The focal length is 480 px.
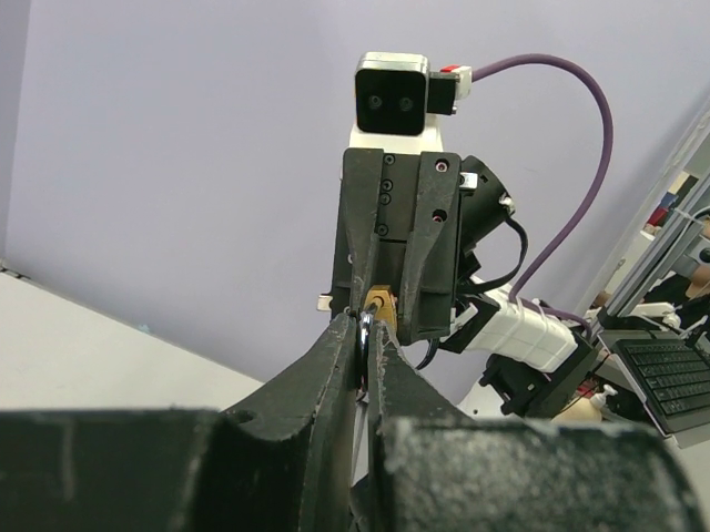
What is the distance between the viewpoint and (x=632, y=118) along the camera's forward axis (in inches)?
28.49

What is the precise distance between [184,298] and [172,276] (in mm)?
48

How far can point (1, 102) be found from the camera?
781 millimetres

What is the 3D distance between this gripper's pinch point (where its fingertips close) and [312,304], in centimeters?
75.3

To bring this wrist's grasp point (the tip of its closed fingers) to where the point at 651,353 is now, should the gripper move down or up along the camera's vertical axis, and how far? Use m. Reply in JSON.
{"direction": "down", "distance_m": 0.120}

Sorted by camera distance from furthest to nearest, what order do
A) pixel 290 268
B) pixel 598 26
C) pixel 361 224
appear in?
pixel 290 268 → pixel 598 26 → pixel 361 224

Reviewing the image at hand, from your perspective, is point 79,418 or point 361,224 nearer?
point 79,418

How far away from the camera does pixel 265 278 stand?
887mm

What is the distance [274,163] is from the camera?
801 mm

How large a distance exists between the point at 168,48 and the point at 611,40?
0.67 meters

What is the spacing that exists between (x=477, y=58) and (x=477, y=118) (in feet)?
0.29

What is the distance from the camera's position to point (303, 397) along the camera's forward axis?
0.279 ft

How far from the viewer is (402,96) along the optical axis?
0.28 m

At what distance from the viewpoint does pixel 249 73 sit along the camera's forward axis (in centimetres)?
75.2

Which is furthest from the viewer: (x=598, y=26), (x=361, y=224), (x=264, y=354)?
(x=264, y=354)

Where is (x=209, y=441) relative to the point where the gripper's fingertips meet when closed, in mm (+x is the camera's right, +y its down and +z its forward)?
(-14, -5, -112)

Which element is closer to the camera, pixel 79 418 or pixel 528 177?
pixel 79 418

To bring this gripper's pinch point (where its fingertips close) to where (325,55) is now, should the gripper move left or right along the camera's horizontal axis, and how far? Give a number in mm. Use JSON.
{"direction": "left", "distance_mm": 46}

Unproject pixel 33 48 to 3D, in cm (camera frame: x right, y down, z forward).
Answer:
(-50.5, -34.3, 78.0)

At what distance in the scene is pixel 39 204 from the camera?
35.03 inches

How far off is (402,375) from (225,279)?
839 mm

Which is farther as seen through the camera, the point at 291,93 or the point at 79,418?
the point at 291,93

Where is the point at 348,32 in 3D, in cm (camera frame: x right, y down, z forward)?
(-0.8, -34.5, 71.3)

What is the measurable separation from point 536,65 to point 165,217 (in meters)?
0.66

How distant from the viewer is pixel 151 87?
2.556 feet

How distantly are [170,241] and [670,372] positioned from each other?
0.87m

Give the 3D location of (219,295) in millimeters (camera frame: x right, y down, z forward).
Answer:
(-253, 55, 912)
